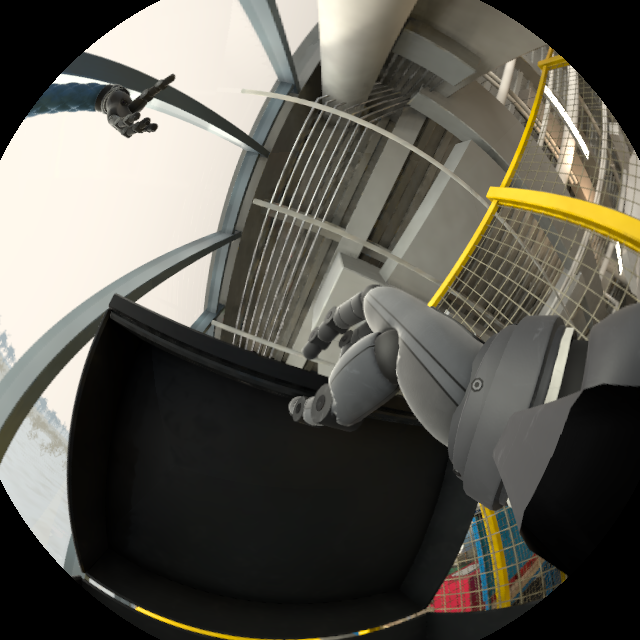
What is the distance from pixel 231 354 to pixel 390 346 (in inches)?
4.97

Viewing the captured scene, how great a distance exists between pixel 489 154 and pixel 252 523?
9.487 ft

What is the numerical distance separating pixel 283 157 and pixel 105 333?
2.742 metres

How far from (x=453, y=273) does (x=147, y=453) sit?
99.7 cm

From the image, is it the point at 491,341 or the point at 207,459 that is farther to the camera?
the point at 207,459

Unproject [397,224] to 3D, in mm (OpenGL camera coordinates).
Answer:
(1100, 1356, -2721)

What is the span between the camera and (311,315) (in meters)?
2.750

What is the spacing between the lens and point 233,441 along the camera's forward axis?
0.201 metres

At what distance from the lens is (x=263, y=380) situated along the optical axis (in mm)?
161

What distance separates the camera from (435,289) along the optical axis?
201.0cm

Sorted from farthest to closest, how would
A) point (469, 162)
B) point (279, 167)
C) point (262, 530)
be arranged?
1. point (279, 167)
2. point (469, 162)
3. point (262, 530)

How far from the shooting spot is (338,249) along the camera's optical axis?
7.547 feet

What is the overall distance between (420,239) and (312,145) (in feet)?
6.273

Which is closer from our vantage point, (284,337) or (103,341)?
(103,341)

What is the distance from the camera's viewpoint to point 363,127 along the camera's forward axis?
201.1 cm

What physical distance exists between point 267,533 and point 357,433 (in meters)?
0.179

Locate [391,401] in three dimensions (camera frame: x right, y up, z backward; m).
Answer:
(0.068, -0.077, -0.186)

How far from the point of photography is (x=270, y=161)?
1730 mm

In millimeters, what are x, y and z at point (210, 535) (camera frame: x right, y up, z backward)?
(-132, -260, -141)

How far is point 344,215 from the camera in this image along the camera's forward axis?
2653 mm

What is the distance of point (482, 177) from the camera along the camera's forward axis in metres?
1.329

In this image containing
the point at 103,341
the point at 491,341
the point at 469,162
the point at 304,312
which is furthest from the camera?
the point at 304,312

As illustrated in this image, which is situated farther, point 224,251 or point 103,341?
point 224,251
